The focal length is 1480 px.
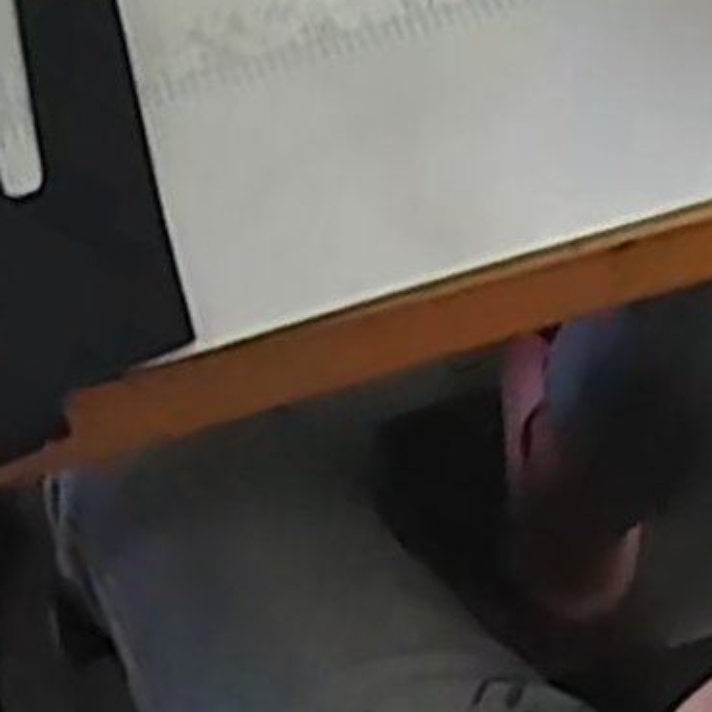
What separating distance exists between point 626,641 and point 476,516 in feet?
0.403

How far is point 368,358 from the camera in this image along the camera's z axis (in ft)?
1.115

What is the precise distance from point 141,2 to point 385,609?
0.262 meters

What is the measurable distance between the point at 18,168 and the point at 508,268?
116 mm

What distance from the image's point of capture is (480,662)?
1.705ft

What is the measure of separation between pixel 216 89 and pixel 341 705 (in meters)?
0.235

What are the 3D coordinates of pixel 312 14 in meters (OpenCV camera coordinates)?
(-0.011, -0.084, 0.364)

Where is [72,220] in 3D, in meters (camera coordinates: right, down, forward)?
(-0.065, -0.031, 0.338)

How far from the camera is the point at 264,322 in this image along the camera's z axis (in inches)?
12.68

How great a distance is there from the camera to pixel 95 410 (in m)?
0.319

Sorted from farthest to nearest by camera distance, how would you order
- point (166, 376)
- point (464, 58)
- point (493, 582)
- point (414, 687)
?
point (493, 582) > point (414, 687) > point (464, 58) > point (166, 376)

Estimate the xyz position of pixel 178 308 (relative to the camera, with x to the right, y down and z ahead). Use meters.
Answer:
(-0.039, -0.010, 0.326)

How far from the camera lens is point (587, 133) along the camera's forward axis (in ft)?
1.138

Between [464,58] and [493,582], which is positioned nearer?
[464,58]

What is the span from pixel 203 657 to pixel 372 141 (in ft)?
0.787

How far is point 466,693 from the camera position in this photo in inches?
19.79

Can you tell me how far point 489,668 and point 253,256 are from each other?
0.791 ft

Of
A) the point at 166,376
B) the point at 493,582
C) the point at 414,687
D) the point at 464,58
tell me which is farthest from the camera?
the point at 493,582

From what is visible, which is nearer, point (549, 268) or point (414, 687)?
point (549, 268)

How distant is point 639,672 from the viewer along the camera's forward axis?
3.029ft

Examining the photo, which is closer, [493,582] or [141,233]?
[141,233]

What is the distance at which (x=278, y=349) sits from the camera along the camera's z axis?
0.327m

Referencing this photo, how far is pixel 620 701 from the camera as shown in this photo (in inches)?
36.43
